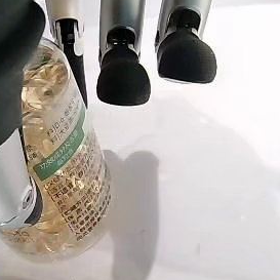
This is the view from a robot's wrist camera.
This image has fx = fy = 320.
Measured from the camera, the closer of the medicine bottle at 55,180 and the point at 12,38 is the point at 12,38.
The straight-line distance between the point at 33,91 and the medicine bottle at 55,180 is 3 cm.
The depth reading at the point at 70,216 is 11 cm.
